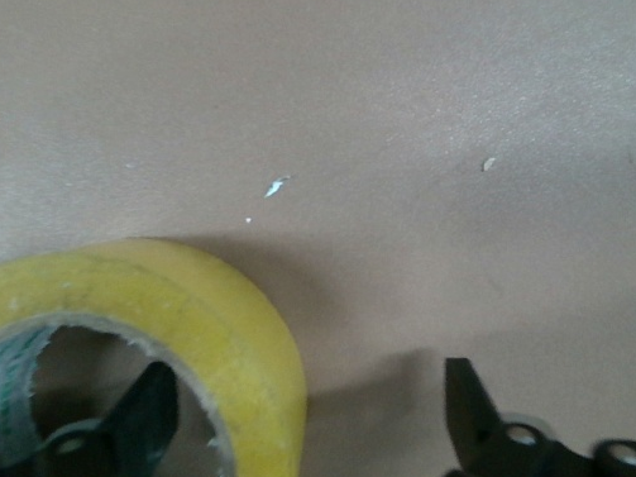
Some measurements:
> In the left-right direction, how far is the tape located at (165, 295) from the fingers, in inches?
1.2 inches left, more or less.
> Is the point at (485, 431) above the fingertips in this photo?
No.
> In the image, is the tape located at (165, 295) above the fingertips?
Yes.
